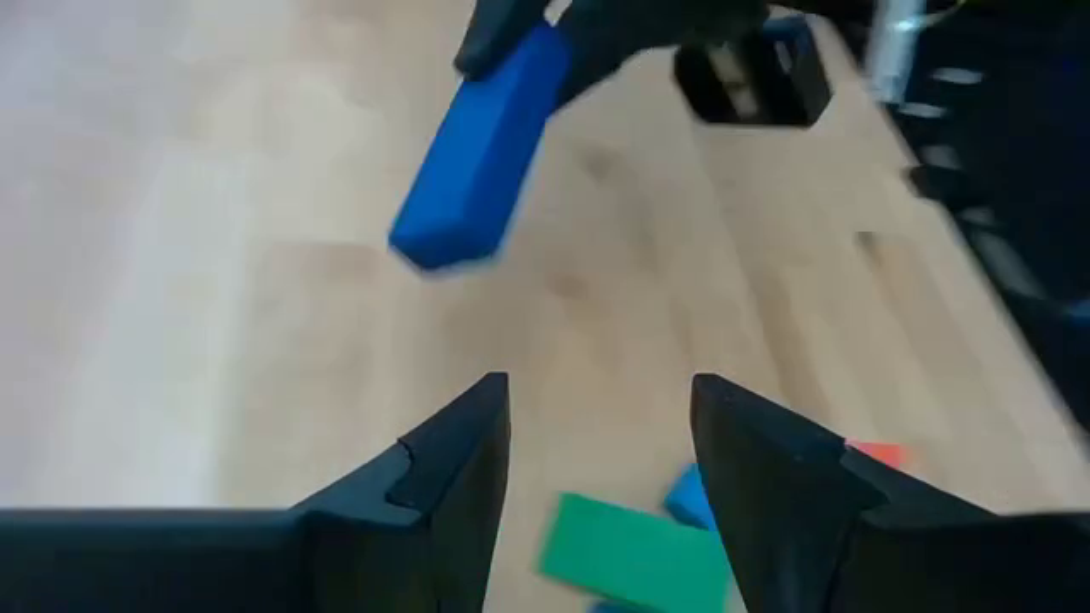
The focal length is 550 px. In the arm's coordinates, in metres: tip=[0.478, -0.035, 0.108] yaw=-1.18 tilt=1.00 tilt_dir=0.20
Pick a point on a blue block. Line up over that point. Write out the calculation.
Blue block: at (486, 103)
Where the gripper would land: (495, 537)
Gap right in the picture ≈ -0.030 m
Gap up in the picture ≈ 0.071 m
Picture right, in the arm's axes = (cos(yaw), sin(yaw)) = (cos(-1.18), sin(-1.18)) = (0.381, -0.925)
Picture up, in the arm's axes = (-sin(yaw), cos(yaw)) = (0.925, 0.381)
Move = gap right × picture right + gap up × picture up = -0.030 × (0.381, -0.925) + 0.071 × (0.925, 0.381) = (0.054, 0.055) m
Target = tip + move = (0.478, -0.035) + (0.054, 0.055) = (0.532, 0.020) m
Distance to move = √(0.054² + 0.055²) = 0.077 m
Lined up before the move (within 0.02 m)? 0.077 ≥ 0.02, so no
